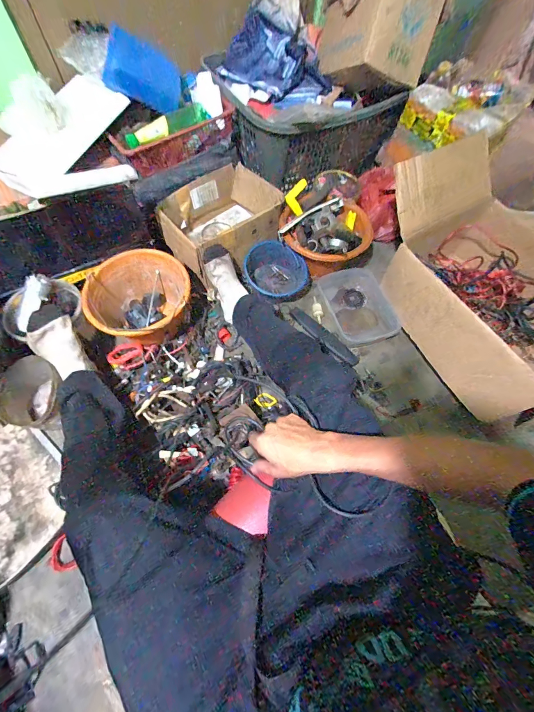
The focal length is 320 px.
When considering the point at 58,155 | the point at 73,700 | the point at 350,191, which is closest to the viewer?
the point at 73,700

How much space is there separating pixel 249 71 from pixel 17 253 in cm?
82.3

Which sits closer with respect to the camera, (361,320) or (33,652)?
(33,652)

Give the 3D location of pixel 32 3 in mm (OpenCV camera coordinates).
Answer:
(-529, -795, 724)

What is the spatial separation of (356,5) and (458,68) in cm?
39.8

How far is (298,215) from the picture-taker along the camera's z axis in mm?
917

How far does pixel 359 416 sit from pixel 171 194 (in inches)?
31.00

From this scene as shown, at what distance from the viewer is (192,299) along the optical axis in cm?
92.0

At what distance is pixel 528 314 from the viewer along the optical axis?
830mm

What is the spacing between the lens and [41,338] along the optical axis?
68.8 cm

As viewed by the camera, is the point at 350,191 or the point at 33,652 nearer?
the point at 33,652

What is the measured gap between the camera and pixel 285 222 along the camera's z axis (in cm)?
94.1

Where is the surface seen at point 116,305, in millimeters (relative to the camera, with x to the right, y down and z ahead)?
(-423, -142, 904)

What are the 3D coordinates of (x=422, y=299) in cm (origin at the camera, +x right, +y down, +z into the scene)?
(40.8, -14.8, 84.4)

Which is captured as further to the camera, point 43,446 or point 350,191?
point 350,191

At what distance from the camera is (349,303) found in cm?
99.6

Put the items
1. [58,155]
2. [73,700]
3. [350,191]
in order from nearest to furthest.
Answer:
[73,700] → [58,155] → [350,191]

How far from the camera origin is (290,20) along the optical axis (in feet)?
3.03

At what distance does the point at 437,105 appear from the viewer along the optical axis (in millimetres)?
904

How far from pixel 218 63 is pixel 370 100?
46.7cm

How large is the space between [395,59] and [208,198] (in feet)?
2.04

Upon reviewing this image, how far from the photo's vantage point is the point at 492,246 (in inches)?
36.73

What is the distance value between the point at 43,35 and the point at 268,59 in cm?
57.5
